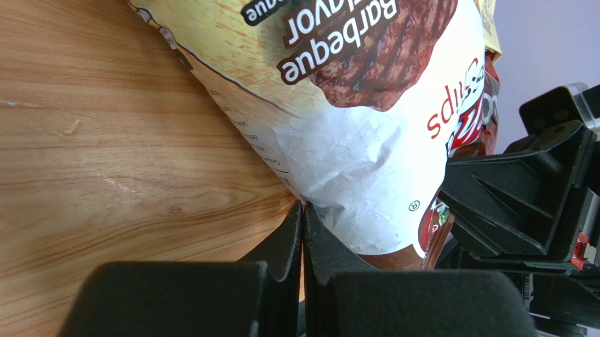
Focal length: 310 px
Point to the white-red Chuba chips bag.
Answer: <352, 140>
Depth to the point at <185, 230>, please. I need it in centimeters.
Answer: 13.3
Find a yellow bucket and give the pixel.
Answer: No yellow bucket in this image
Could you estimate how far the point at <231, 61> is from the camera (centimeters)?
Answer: 10.3
